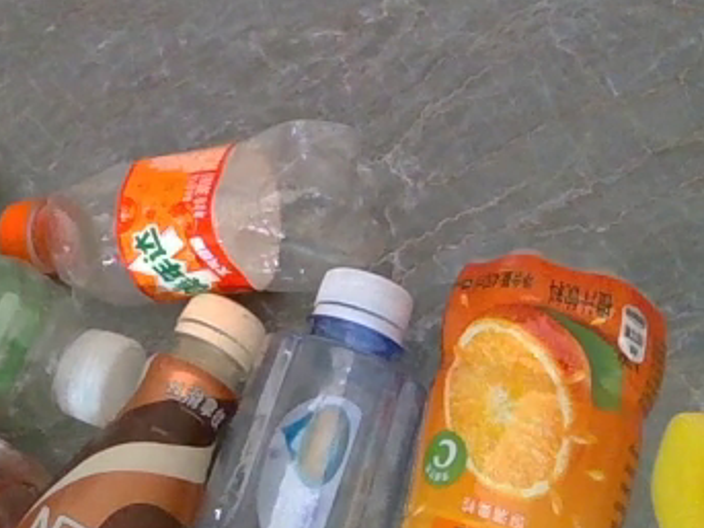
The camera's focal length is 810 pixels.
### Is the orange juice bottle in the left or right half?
right

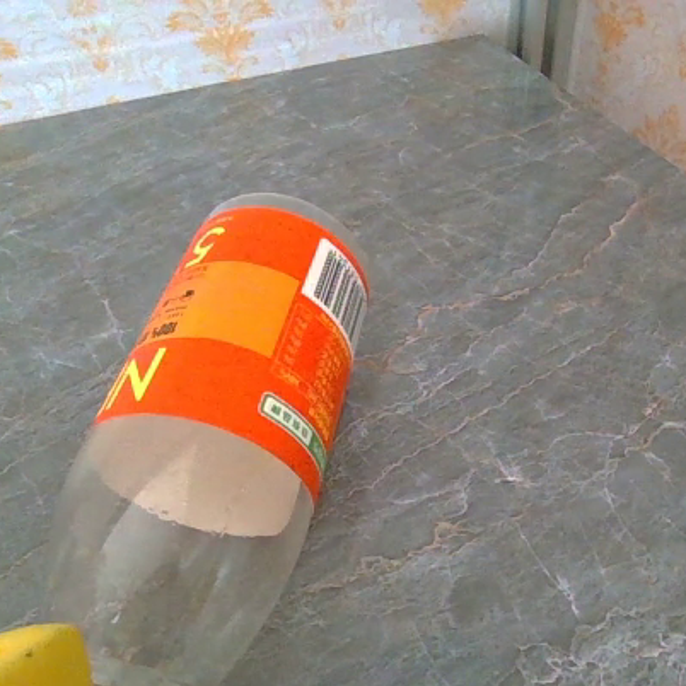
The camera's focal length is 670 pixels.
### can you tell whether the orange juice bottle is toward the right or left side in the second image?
left

